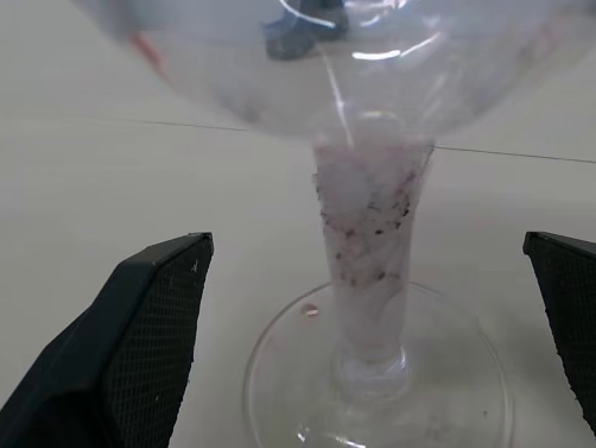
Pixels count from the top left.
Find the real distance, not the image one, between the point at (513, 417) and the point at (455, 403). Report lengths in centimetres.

around 1.5 centimeters

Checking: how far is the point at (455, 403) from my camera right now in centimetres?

around 13.2 centimeters

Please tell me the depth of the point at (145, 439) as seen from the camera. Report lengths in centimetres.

around 6.8 centimeters

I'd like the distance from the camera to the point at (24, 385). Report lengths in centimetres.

around 6.0 centimeters

